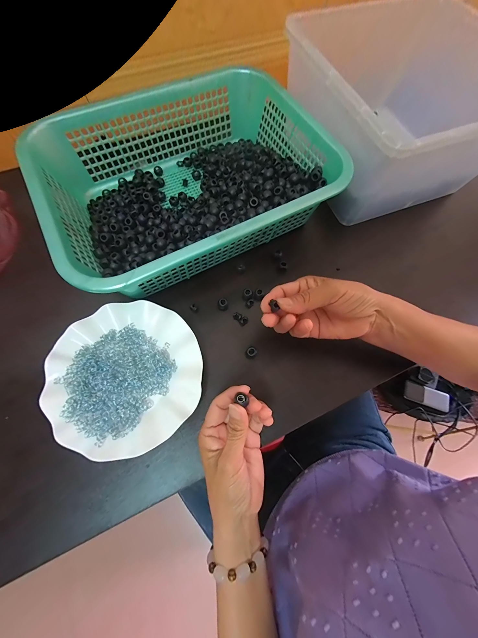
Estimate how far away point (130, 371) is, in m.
0.28
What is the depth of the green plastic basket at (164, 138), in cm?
34.9
